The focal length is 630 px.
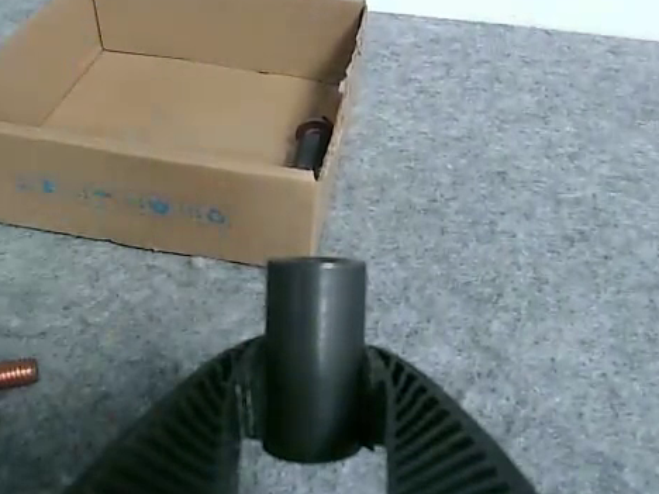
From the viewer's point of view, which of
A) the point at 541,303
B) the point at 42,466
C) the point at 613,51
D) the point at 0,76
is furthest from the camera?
the point at 613,51

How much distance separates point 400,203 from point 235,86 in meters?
0.12

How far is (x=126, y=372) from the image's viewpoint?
0.741 feet

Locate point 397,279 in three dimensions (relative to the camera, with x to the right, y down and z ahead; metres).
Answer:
(0.028, 0.013, 0.262)

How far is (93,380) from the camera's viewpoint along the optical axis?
0.22m

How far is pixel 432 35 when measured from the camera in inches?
16.16

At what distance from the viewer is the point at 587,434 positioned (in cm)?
21.7

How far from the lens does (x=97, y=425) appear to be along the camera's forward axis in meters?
0.21

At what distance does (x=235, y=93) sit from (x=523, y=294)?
0.19 m

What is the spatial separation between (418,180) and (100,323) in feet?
0.52

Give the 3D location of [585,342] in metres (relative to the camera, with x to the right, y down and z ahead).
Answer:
(0.099, 0.037, 0.244)

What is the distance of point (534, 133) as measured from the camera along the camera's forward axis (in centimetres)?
34.0

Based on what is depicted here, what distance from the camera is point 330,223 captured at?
28.3cm

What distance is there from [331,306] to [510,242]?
181 millimetres

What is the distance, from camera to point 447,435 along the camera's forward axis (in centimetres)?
9.8

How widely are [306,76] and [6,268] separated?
0.616 feet

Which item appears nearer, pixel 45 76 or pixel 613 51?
pixel 45 76

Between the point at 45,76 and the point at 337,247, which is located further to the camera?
the point at 45,76

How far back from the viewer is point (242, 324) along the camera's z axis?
9.55 inches

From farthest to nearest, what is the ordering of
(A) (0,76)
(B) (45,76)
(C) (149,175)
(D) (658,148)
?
(D) (658,148) → (B) (45,76) → (A) (0,76) → (C) (149,175)

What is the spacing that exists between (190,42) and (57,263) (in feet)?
0.52

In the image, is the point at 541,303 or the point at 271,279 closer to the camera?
the point at 271,279

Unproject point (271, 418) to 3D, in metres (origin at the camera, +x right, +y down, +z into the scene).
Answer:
(-0.011, 0.032, 0.120)
